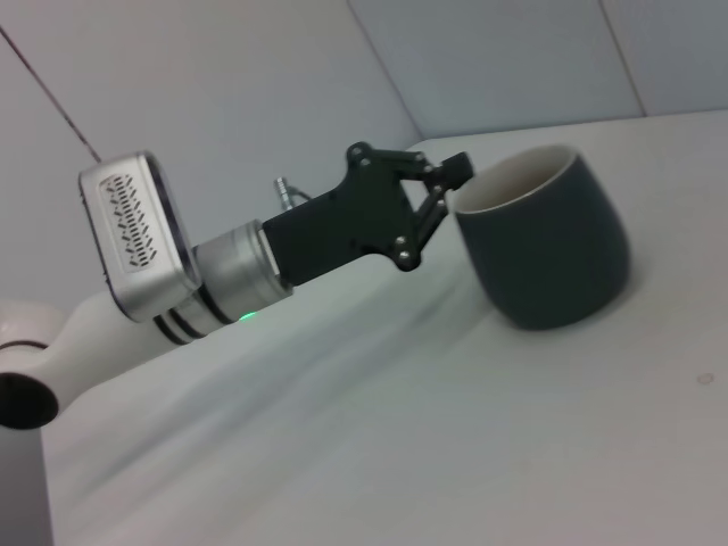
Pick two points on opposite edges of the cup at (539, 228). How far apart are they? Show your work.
Real size: about 11.1 cm
Opposite edges: (508, 157), (580, 319)
Size in pixels = sqrt((580 - 508)^2 + (319 - 157)^2) = 177 px
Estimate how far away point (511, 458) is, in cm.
34.0
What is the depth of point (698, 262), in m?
0.399
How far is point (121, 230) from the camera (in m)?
0.380
